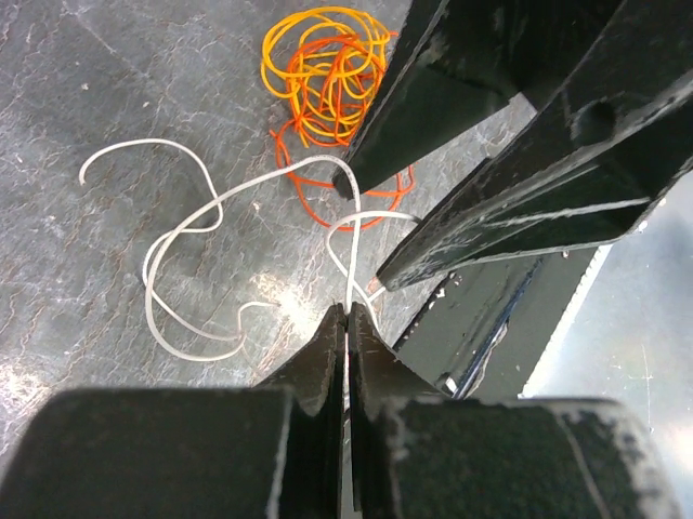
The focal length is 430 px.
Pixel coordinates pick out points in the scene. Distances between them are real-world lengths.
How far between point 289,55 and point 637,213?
20.5 centimetres

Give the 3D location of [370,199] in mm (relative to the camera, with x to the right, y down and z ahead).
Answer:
(11, -39, 273)

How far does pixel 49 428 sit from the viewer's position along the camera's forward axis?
0.032 metres

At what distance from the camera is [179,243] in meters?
0.213

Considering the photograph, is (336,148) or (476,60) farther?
(336,148)

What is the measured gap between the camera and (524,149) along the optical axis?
99mm

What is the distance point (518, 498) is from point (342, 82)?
0.247 meters

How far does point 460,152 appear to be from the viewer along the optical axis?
0.316 metres

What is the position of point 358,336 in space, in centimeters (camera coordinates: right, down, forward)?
(0.1, 2.0, 11.1)

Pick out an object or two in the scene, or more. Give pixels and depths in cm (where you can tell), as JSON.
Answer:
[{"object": "white cable", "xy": [353, 249]}, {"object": "bench", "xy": [109, 65], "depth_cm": 20.2}]

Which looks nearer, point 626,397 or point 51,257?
point 51,257

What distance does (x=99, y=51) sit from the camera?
0.200 meters

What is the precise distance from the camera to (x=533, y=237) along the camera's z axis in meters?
0.140

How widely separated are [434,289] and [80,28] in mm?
246

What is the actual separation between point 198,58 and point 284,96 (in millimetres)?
50

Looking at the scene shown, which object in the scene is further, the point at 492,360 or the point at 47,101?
the point at 492,360

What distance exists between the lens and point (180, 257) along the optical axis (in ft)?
0.699

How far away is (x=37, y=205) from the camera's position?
0.185m
